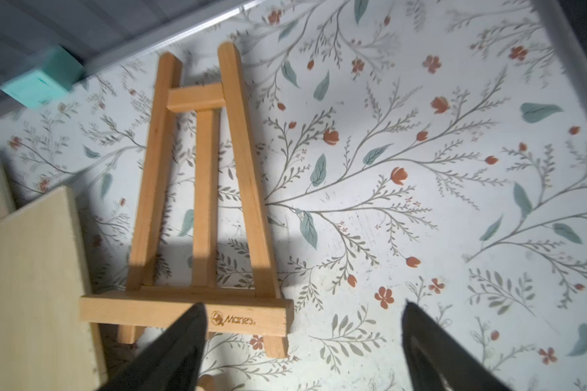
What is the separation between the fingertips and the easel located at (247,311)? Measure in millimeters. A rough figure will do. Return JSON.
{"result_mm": 99}
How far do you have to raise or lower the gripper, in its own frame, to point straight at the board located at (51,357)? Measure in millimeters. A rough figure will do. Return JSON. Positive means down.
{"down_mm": 137}
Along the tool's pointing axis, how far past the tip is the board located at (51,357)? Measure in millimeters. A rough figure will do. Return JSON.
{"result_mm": 56}
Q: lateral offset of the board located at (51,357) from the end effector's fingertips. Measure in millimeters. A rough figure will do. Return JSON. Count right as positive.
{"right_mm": -241}
